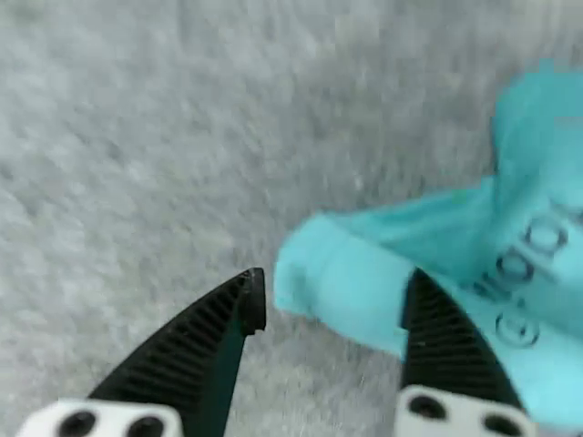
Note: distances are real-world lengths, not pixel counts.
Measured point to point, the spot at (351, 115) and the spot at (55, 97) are 12.2 cm apart.
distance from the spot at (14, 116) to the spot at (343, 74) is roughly 13.5 cm
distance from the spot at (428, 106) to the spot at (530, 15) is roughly 6.1 cm
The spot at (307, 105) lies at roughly 17.9 cm from the camera.
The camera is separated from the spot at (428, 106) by 18.7 cm.
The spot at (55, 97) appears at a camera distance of 16.6 cm.
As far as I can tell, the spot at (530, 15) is 18.5 cm from the camera.
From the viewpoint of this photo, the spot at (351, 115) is 18.2 cm away.
